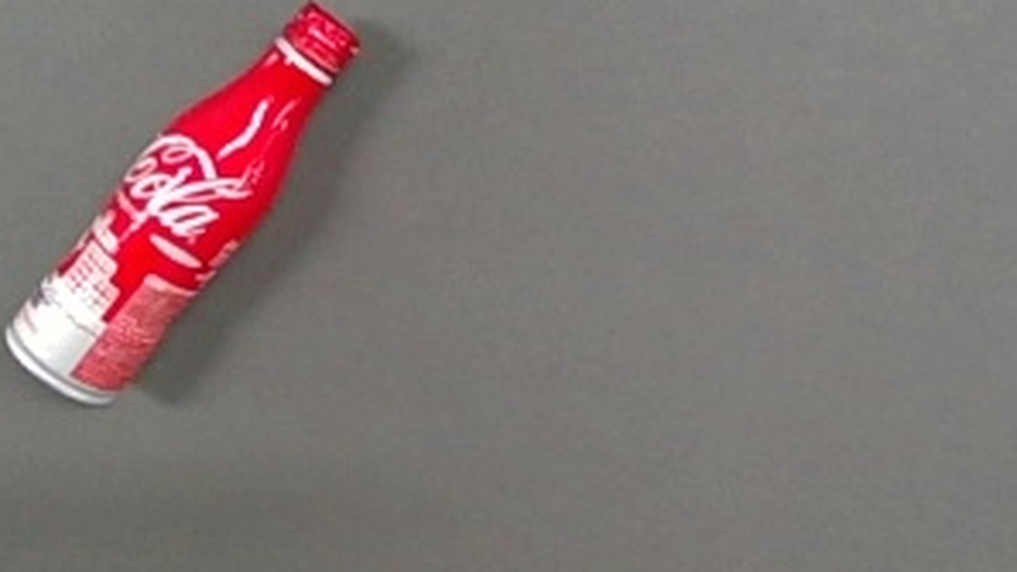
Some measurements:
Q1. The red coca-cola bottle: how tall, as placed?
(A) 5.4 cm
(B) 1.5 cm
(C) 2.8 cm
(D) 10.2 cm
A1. A

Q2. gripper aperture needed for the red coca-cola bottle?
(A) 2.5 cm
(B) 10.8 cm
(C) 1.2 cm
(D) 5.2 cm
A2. D

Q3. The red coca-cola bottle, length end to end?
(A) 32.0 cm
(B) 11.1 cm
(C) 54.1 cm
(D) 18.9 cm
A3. D

